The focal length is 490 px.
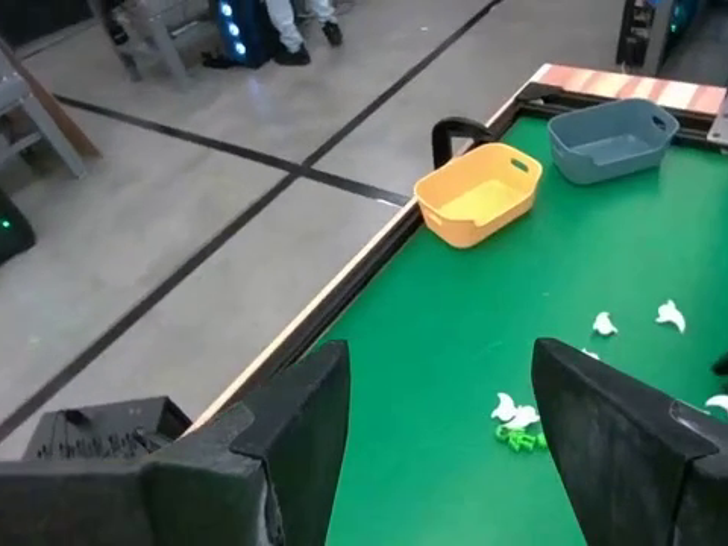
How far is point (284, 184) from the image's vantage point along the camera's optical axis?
2498 millimetres

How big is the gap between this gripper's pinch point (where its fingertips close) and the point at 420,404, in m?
0.41

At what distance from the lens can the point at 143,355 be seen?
1.89 meters

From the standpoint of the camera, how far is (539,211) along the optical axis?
66.1cm

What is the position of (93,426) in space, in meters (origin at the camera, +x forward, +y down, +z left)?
(0.928, 0.283, 0.496)

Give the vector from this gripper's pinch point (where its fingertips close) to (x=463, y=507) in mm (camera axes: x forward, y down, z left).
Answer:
(311, 184, -69)

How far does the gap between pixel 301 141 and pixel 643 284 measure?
7.940ft

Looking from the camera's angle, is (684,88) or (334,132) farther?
(334,132)

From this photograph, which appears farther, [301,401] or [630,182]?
[630,182]

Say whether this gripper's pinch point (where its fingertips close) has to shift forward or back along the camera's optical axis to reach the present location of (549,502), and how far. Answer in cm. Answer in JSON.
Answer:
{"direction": "forward", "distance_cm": 29.9}

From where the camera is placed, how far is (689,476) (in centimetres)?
5.4

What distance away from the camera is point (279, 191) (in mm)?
2460

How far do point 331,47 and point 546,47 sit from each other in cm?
150.8

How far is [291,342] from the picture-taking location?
572mm

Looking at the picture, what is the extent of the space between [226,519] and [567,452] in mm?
63

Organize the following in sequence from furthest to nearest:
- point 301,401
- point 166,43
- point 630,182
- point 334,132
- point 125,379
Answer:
point 166,43
point 334,132
point 125,379
point 630,182
point 301,401

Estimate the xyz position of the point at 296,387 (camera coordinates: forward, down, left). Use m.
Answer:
(0.080, 0.019, 0.011)

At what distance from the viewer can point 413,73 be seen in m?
3.08

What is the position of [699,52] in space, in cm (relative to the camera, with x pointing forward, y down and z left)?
(243.1, -114.6, -174.2)

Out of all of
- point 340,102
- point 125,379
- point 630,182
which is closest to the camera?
point 630,182

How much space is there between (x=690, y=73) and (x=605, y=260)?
2384mm

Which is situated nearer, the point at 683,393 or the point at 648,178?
the point at 683,393

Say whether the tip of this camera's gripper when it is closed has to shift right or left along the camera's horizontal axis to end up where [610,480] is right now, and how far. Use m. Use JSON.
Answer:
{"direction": "right", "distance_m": 0.020}

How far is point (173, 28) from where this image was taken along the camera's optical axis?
341.7 centimetres

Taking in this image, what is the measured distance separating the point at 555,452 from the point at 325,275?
1902 millimetres

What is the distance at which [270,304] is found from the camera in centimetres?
193.6

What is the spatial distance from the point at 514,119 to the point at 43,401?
1867 mm
